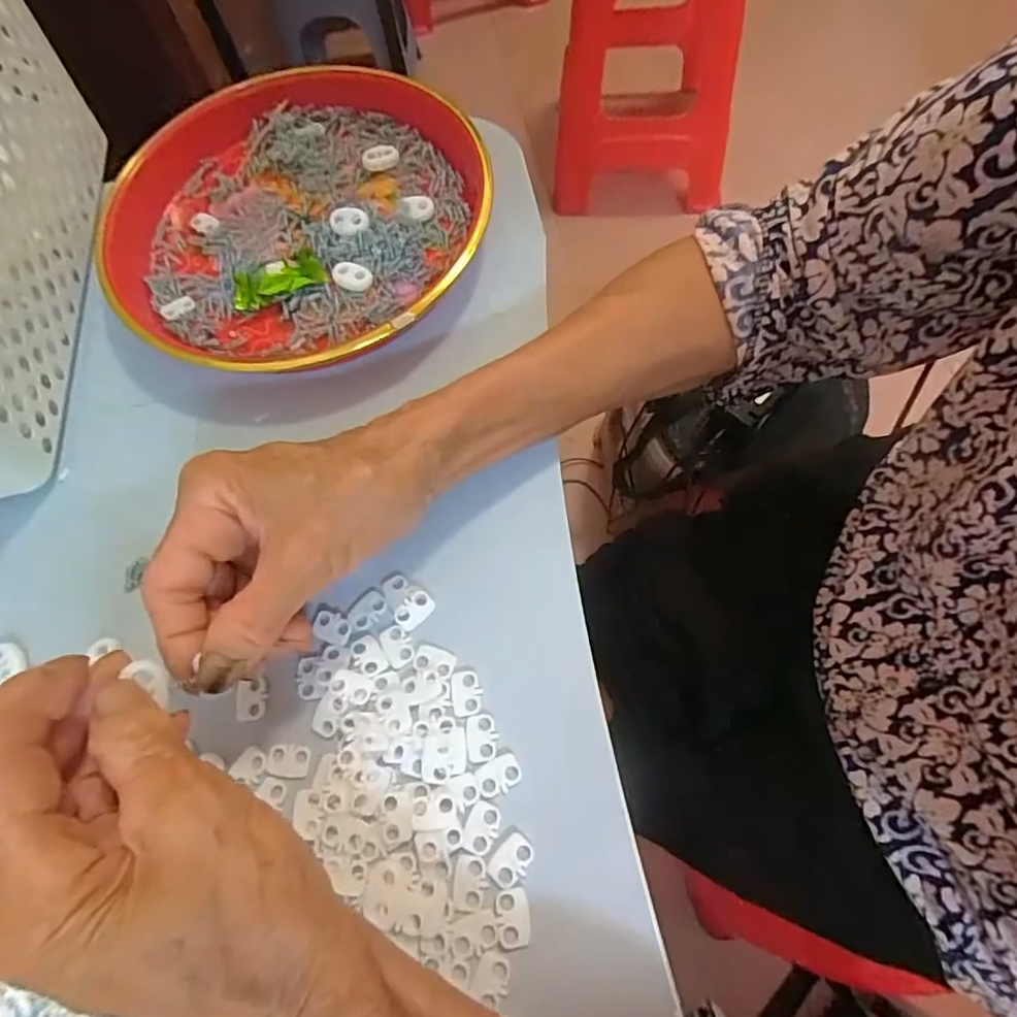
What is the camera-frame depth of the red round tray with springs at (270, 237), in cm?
34.5
